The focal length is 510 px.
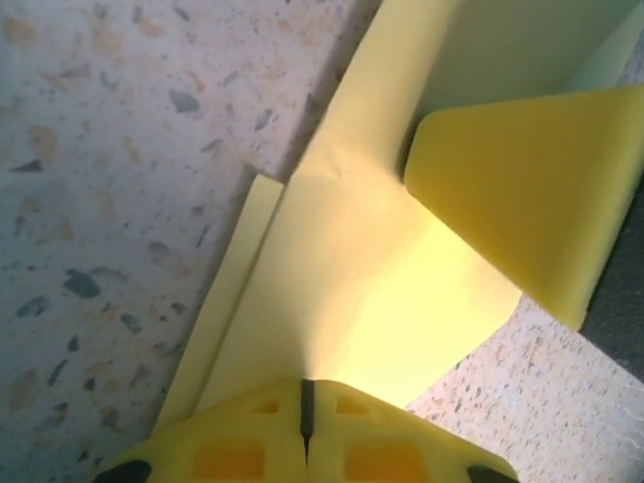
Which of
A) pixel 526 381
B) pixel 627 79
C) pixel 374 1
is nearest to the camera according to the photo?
pixel 374 1

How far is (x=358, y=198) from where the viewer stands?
90 millimetres

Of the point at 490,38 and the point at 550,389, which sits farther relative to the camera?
the point at 550,389

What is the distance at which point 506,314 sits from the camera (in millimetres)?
145

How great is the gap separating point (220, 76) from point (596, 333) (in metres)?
0.062

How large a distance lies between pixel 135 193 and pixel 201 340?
26mm

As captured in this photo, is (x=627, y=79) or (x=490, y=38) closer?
(x=490, y=38)

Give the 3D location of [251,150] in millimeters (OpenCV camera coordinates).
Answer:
(-10, -13, 72)

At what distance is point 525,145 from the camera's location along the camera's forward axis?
75 millimetres

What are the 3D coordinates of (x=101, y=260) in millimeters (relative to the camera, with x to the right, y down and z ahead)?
(-28, 2, 63)

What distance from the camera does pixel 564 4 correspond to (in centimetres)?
11.6

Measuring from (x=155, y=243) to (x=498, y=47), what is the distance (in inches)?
3.14

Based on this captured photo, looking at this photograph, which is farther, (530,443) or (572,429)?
(572,429)

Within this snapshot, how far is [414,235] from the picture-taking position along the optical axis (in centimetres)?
10.4

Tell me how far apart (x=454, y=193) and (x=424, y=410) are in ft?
0.232

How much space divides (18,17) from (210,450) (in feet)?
0.193

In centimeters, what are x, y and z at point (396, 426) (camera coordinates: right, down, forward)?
(1.1, 2.7, 7.4)

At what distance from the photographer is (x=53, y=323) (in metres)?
0.061

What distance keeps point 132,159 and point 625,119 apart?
0.063 m

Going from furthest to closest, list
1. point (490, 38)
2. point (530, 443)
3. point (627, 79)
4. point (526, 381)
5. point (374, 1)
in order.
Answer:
point (530, 443)
point (526, 381)
point (627, 79)
point (490, 38)
point (374, 1)

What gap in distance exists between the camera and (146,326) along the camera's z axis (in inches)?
2.76

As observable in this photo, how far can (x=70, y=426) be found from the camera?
0.067m

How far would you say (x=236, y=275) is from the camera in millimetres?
78
